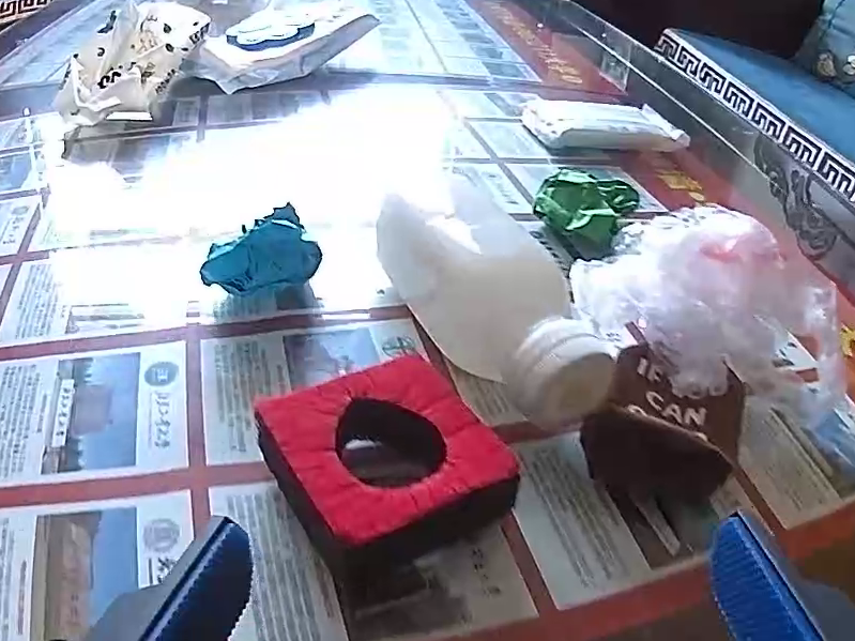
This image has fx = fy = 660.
Question: Sorting by position in the frame with the highest in the image listed first, which of the white plastic bottle located at (x=481, y=303) or the brown wrapper comes first?
Answer: The white plastic bottle.

Question: From the camera's view, which side of the white plastic bottle located at (x=481, y=303) should you push, right or left, to slide it away from the teal paper wad located at (x=261, y=265)?
Answer: Left.

Question: Suppose the brown wrapper gets bumped leftward in the photo. Does that move it toward the centre?
Answer: Yes.

Question: Which border of the image, right or left, is farther from the brown wrapper?
Answer: Left.

Question: Sorting the green paper wad located at (x=588, y=207) and the teal paper wad located at (x=261, y=265) by pixel x in descending order, which comes first, the teal paper wad located at (x=261, y=265) or the green paper wad located at (x=588, y=207)?
Answer: The green paper wad.

